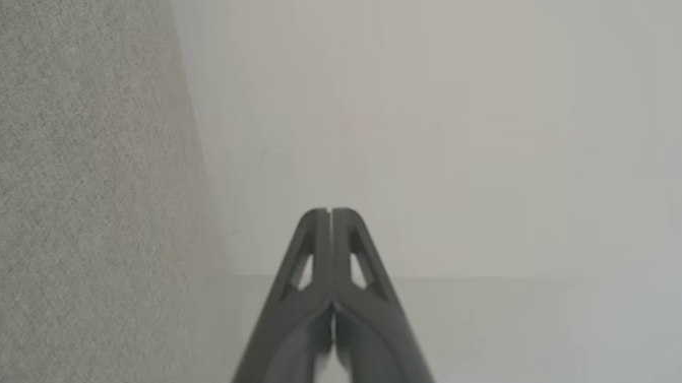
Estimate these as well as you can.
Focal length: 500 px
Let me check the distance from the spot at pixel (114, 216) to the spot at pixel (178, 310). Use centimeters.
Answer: 12.4 cm
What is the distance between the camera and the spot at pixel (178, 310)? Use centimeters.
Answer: 37.2 cm
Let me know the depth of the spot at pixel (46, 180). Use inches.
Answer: 8.4 in
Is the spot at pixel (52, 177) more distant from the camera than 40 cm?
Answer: No
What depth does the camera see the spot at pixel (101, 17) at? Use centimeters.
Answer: 26.5 cm
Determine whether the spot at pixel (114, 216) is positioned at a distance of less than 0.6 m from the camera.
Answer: Yes
